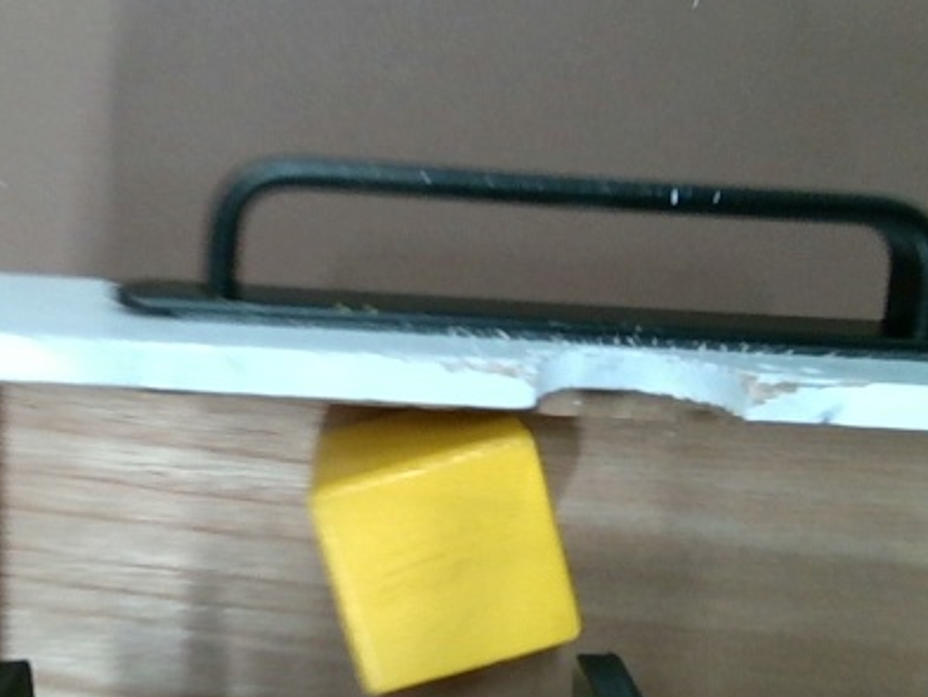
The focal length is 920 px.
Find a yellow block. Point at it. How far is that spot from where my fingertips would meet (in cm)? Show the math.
Where the fingertips would meet: at (304, 672), depth ≈ 16.4 cm
Yellow block: at (430, 499), depth ≈ 19.5 cm
Forward = object depth - fingertip depth = 19.5 - 16.4 = 3.1 cm
Right of the fingertips ≈ 2.5 cm
Down from the fingertips ≈ -2.6 cm
Straight-line distance = sqrt(forward^2 + right^2 + down^2) = sqrt(3.1^2 + 2.5^2 + (-2.6)^2) = 4.8 cm
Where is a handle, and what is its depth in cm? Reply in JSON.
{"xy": [917, 246], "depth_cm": 20.3}
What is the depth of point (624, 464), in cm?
24.7
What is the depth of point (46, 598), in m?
0.25
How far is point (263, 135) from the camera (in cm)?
34.7
